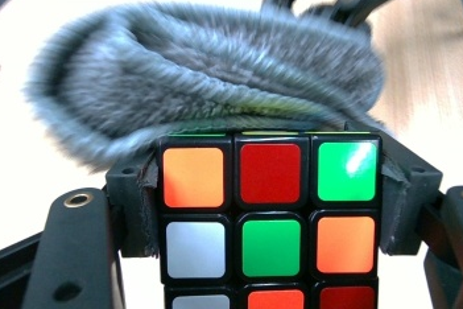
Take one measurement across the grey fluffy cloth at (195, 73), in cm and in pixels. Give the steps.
Physical span ≈ 11.9 cm
Edge pixels: (27, 101), (370, 46)
Apparent span = √((370 - 27)² + (101 - 46)²) = 347 px
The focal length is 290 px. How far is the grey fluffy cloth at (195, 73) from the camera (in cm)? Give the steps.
Distance from the camera = focal length · physical span / apparent span = 290 · 11.9 / 347 = 9.9 cm
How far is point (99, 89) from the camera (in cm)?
9.2
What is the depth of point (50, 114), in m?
0.090
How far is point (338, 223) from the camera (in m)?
0.083
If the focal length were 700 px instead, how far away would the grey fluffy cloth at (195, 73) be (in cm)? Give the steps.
Distance from the camera = focal length · physical span / apparent span = 700 · 11.9 / 347 = 24.0 cm
